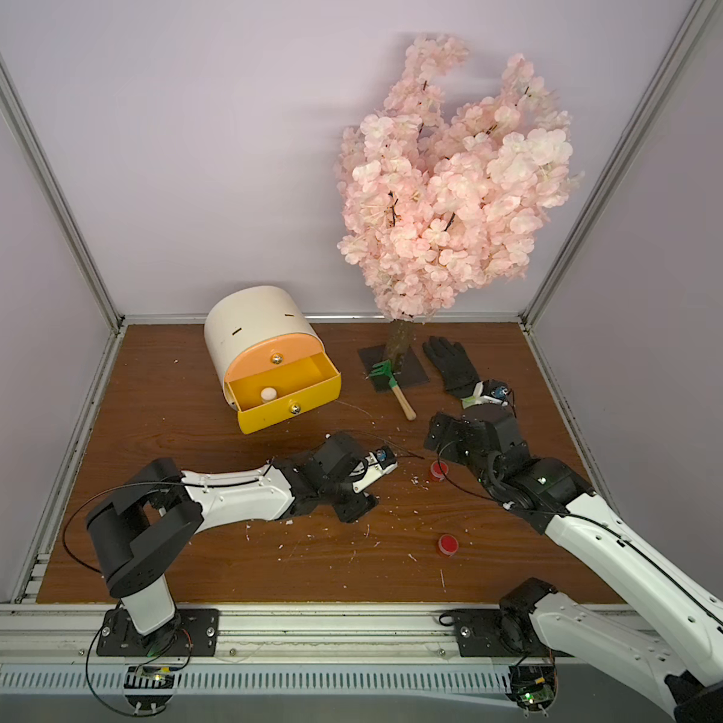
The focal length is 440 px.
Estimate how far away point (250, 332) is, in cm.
87.3
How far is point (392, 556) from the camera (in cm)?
83.0
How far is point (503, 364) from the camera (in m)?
1.12
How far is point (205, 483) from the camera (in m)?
0.52
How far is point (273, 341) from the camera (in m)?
0.84
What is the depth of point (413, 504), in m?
0.90
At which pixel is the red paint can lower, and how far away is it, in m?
(448, 543), 0.814 m
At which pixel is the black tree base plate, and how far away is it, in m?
(410, 372), 1.105 m
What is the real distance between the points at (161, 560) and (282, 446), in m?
0.53
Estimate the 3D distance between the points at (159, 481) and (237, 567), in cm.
43.0
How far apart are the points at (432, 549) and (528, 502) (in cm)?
36.7
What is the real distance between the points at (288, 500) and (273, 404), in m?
0.27
